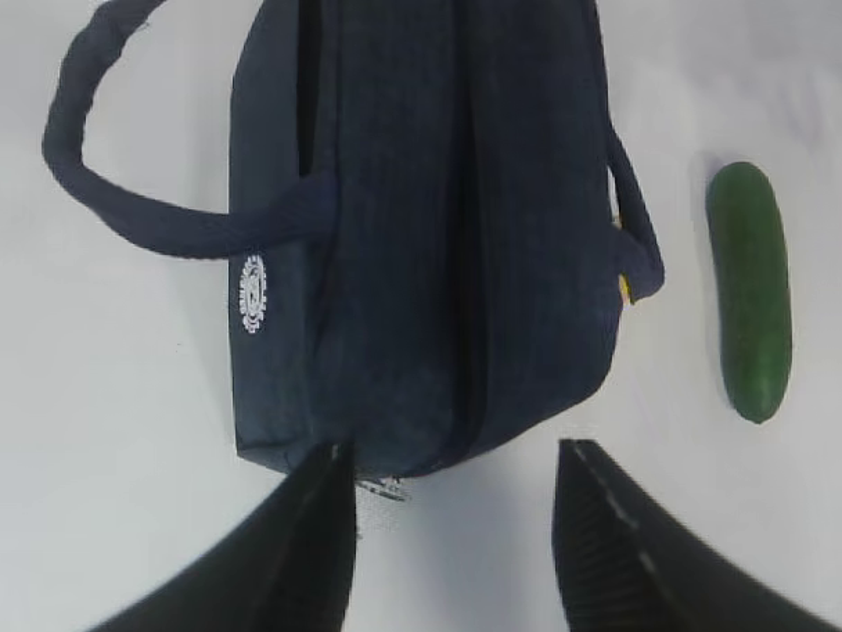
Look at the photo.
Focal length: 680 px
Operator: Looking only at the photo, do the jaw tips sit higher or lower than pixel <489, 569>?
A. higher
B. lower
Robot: A
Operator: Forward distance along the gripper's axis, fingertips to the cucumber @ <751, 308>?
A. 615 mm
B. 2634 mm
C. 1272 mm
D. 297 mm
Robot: D
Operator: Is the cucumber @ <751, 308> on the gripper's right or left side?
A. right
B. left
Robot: A
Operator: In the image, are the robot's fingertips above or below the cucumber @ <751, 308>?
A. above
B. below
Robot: B
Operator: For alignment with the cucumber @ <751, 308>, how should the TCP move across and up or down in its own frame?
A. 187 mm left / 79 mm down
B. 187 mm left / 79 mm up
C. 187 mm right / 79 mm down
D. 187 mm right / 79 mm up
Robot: C
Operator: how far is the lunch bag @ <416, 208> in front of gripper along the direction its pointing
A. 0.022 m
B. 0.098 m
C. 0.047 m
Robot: B
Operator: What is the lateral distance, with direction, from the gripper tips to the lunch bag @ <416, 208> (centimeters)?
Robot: 1.1 cm left.
